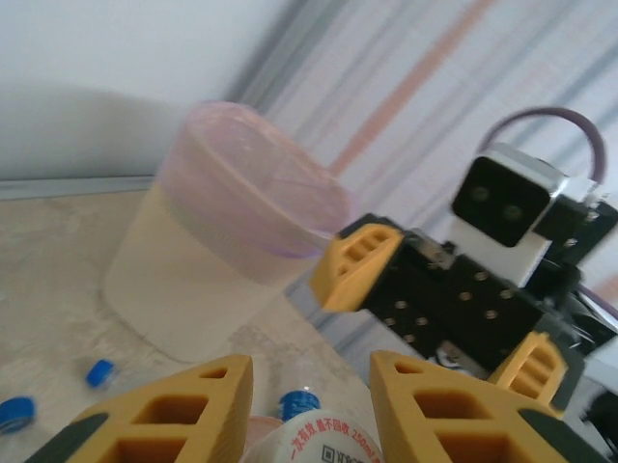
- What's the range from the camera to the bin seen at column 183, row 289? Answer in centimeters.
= 47.6
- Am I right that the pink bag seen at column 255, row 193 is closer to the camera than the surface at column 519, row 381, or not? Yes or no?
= no
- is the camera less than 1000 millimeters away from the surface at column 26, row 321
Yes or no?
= yes
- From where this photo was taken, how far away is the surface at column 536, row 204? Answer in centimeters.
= 18.4
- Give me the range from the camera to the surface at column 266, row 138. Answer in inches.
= 24.2
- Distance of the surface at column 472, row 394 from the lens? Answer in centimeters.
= 6.6
